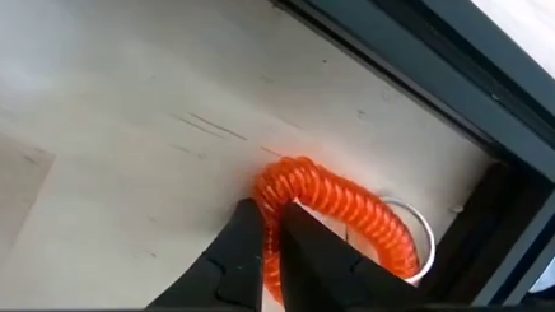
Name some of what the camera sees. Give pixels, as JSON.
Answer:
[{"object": "thin metal ring", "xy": [415, 228]}, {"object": "red ring band", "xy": [341, 206]}]

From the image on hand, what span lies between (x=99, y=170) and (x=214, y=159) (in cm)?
2.8

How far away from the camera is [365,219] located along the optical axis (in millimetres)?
119

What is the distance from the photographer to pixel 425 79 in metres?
0.099

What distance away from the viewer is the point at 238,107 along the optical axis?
0.101 m

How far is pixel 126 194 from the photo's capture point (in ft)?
0.321

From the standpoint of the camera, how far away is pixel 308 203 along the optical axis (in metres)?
0.113

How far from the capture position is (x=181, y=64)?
0.092 m

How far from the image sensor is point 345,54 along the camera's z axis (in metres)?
0.108

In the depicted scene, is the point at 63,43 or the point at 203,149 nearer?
the point at 63,43

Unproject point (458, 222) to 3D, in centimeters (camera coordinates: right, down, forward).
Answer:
(6.0, 2.2, 14.3)

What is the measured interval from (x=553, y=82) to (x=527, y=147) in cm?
1.7

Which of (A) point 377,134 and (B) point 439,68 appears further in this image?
(A) point 377,134

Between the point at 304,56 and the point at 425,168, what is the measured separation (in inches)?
2.19

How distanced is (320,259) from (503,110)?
0.066 metres

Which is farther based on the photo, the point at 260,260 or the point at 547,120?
the point at 547,120

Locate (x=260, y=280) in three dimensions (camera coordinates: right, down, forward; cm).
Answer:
(-0.3, 2.1, 7.0)

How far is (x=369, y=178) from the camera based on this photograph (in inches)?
4.91
